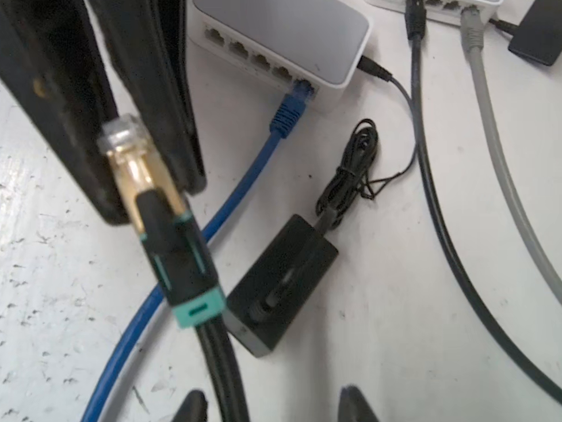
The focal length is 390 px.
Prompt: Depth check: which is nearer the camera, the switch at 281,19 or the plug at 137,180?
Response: The plug is nearer the lens.

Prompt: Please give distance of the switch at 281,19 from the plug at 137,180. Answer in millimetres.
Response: It comes to 180 mm.

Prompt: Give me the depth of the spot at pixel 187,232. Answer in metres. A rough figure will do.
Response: Around 0.08 m.

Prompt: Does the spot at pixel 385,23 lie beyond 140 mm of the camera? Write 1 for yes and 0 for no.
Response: 1

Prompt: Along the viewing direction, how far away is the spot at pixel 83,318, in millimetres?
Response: The spot at pixel 83,318 sits about 165 mm away.

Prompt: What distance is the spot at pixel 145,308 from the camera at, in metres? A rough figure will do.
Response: Maybe 0.16 m.

